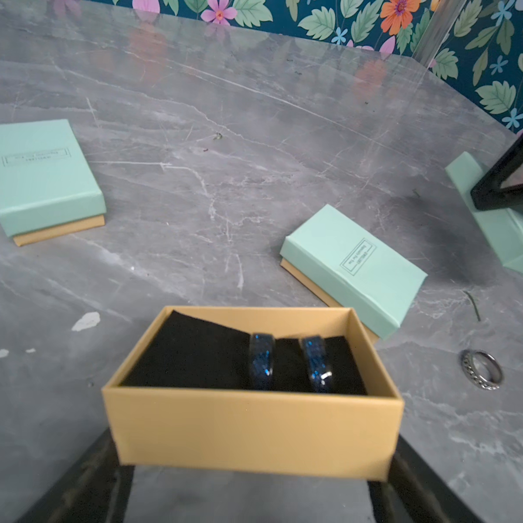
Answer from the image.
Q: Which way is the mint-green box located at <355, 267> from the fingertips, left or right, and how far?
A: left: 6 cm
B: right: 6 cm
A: B: right: 6 cm
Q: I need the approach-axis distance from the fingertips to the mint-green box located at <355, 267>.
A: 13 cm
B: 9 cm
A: B: 9 cm
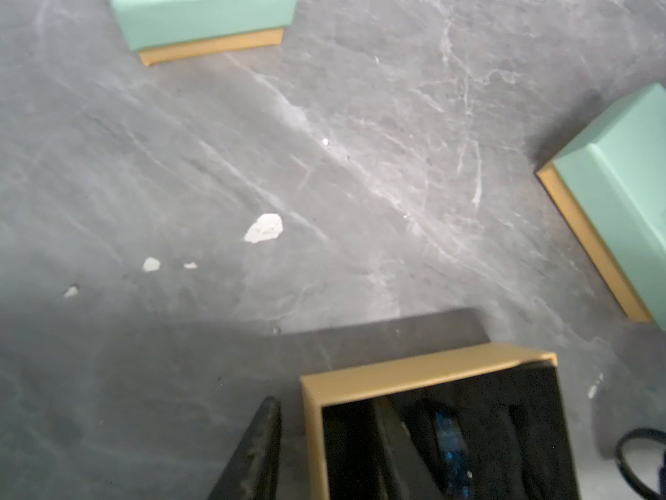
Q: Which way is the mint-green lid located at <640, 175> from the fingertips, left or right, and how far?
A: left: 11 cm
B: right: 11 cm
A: B: right: 11 cm
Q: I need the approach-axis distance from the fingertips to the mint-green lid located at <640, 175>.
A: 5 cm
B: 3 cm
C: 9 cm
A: A: 5 cm
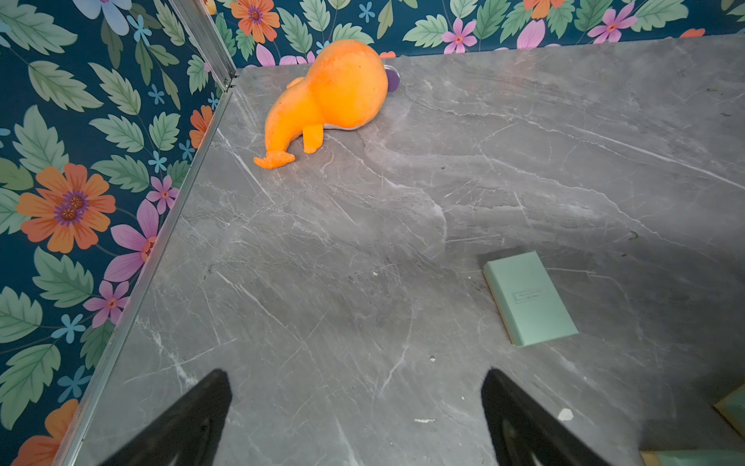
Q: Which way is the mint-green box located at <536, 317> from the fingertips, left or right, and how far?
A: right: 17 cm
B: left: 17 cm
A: A: right: 17 cm
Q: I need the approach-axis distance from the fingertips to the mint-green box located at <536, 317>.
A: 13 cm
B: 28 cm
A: A: 13 cm
